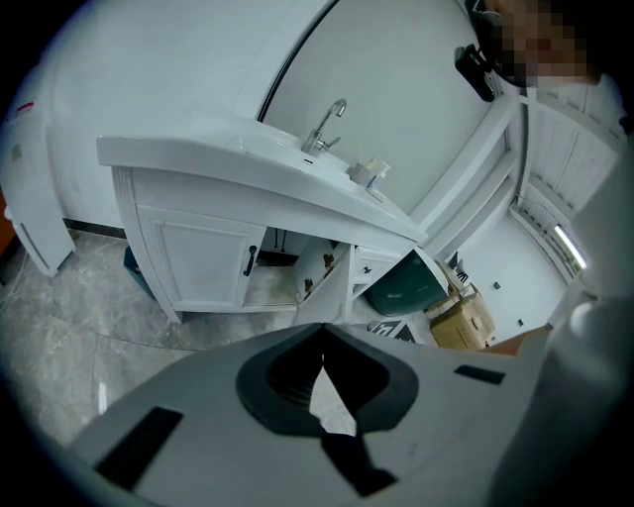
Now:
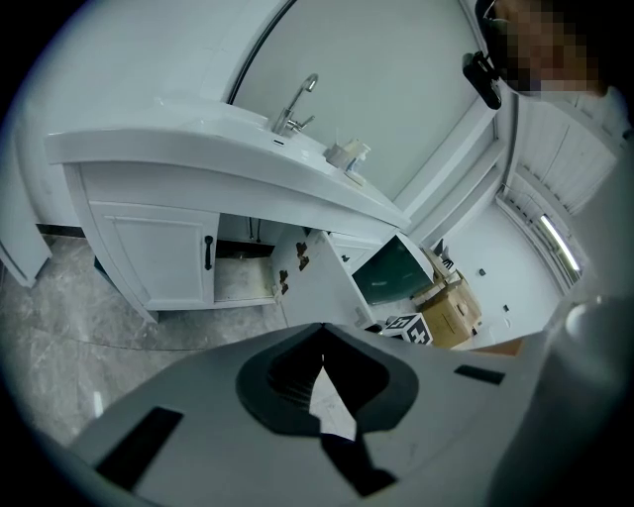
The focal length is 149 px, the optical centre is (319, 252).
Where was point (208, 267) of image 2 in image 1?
[247, 274]
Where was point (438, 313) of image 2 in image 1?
[452, 327]
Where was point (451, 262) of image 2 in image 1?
[465, 276]
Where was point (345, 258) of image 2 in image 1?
[366, 270]
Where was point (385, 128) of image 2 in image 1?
[403, 145]
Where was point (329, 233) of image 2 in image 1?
[356, 246]
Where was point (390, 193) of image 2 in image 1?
[406, 207]
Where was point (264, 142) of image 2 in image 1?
[296, 161]
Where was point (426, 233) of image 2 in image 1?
[441, 246]
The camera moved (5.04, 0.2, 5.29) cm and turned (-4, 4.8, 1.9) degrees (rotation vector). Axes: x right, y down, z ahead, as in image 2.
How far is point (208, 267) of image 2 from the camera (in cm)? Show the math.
Match in image 1: (247, 274)
Lens distortion: too large to triangulate
Depth ≈ 33.3 cm
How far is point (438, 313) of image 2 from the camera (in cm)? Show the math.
Match in image 1: (452, 327)
Lens distortion: too large to triangulate
Depth ≈ 140.9 cm
